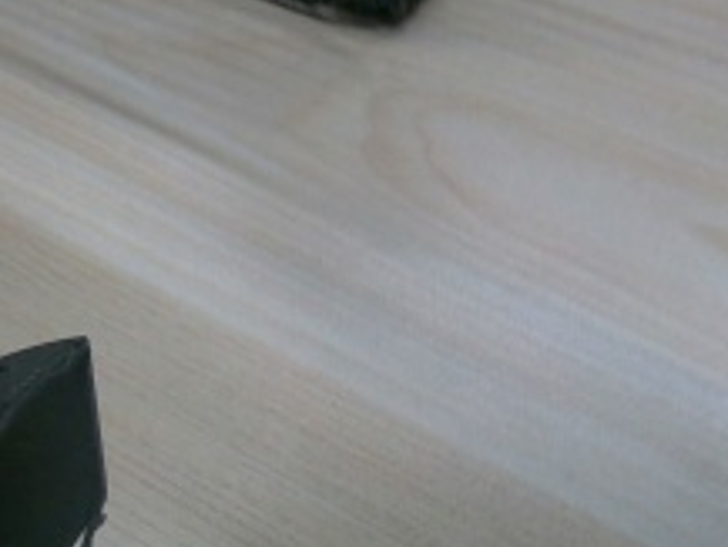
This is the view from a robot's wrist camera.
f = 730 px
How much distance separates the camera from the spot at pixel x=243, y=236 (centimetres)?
around 16.7 cm
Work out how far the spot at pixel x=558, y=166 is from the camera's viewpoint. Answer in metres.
around 0.171 m
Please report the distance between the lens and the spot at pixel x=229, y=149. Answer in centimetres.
around 17.9 cm
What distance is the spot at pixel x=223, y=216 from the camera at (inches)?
around 6.7 in
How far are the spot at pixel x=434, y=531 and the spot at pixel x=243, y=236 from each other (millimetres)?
around 77 mm
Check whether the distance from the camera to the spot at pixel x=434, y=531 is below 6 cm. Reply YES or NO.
NO
